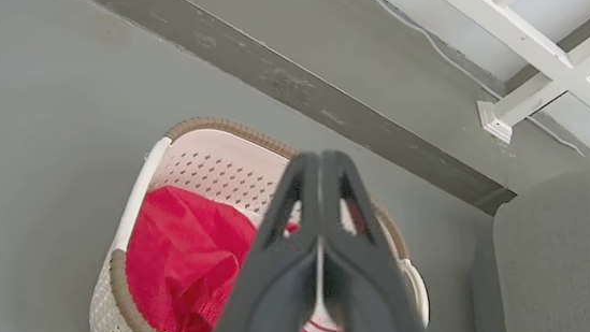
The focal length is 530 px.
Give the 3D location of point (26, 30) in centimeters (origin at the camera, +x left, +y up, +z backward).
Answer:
(31.1, 15.8, -60.1)

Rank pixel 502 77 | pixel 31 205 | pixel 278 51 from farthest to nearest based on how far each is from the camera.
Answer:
pixel 502 77, pixel 278 51, pixel 31 205

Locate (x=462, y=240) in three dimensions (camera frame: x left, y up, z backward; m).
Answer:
(-0.281, -0.123, -0.880)

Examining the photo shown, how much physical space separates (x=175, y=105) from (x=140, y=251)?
260mm

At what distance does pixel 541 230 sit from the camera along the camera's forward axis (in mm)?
680

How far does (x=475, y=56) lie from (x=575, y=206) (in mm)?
548

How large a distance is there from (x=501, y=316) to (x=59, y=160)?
0.564m

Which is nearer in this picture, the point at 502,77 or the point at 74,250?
the point at 74,250

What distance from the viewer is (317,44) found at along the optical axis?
2.621ft

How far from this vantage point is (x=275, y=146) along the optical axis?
531 millimetres

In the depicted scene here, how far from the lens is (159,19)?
0.694m

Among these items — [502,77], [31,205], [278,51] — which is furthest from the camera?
[502,77]

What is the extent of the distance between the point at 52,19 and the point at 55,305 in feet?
1.137

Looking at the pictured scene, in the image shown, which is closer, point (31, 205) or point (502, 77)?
point (31, 205)

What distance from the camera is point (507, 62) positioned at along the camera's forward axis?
3.664ft

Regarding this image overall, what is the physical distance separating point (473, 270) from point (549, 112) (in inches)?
22.94

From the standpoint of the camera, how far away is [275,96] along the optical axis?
78.2cm

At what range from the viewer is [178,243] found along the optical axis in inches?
18.81

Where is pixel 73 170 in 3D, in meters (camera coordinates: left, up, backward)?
(0.232, -0.004, -0.553)

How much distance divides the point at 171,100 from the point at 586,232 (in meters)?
0.535

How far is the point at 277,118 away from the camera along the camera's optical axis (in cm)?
77.2

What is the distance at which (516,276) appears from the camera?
67.8cm

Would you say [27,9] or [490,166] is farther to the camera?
[490,166]
